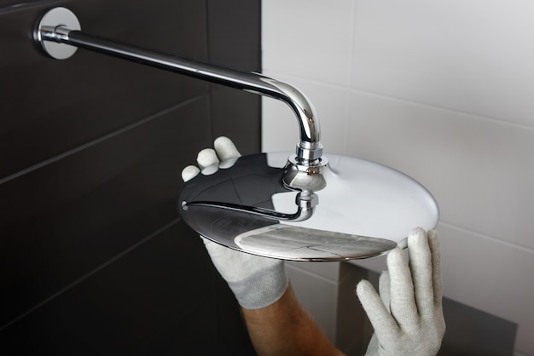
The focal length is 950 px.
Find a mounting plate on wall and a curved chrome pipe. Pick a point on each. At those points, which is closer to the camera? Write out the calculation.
Mounting plate on wall: at (51, 31), depth ≈ 108.1 cm
Curved chrome pipe: at (190, 69), depth ≈ 97.7 cm
Compare the depths: 97.7 < 108.1
Closer: curved chrome pipe
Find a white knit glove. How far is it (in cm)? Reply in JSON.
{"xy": [235, 263], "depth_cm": 120.4}
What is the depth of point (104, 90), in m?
1.19
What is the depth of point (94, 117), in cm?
118.3
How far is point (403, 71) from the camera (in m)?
1.30
